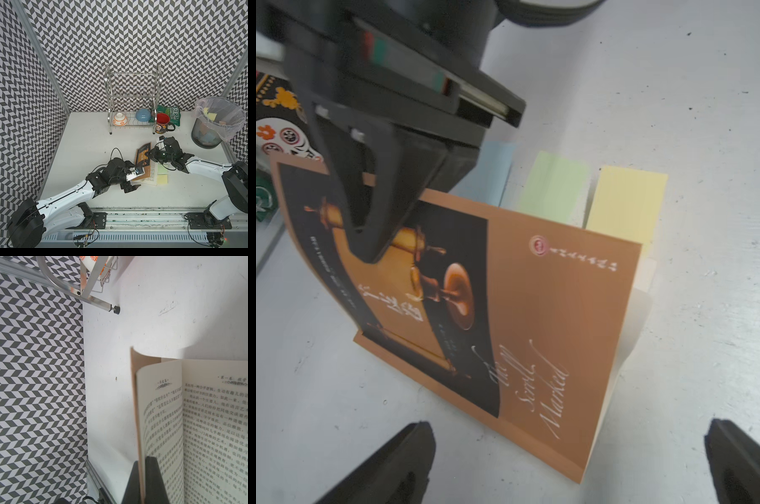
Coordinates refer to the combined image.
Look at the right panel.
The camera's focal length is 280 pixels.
1. remaining end effector advance to the book at pixel [514, 305]?
~4.0 centimetres
2. Lateral shift needed to align the end effector with the book at pixel [514, 305]?
left: 1.0 centimetres
3. Should the arm shift up or down, in the image from its camera, to be aimed at the book at pixel [514, 305]?
up
